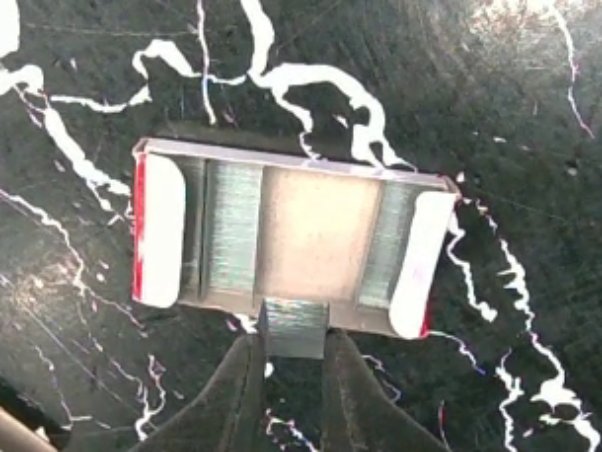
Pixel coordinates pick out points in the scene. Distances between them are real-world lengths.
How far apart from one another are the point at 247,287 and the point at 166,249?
0.024 metres

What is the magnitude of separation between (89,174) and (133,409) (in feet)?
0.225

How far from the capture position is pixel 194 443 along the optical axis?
93 millimetres

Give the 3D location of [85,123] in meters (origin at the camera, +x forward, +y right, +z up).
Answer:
(0.175, -0.048, 0.023)

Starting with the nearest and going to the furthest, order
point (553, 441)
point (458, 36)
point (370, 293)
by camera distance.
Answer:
point (458, 36) < point (370, 293) < point (553, 441)

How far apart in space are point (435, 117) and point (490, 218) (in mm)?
28

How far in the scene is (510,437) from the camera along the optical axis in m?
0.208

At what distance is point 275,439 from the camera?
0.212 metres

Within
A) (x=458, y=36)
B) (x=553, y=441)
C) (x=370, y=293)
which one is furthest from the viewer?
(x=553, y=441)

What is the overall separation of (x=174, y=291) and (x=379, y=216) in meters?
0.050

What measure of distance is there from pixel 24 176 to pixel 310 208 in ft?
0.221

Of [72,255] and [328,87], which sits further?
[72,255]

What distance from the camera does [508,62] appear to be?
164 millimetres

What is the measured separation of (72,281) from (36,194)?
0.024 m

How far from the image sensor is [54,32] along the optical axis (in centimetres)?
16.7

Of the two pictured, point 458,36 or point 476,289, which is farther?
point 476,289

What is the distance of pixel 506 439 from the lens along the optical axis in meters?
0.208

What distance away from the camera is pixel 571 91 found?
166 millimetres

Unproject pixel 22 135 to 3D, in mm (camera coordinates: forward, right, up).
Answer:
(177, -63, 21)

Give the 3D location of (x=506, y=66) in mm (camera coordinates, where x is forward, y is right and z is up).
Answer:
(165, 43, 34)

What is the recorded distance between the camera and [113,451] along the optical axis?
217mm

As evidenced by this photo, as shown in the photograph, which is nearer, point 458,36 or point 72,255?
point 458,36

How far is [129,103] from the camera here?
17.3 centimetres
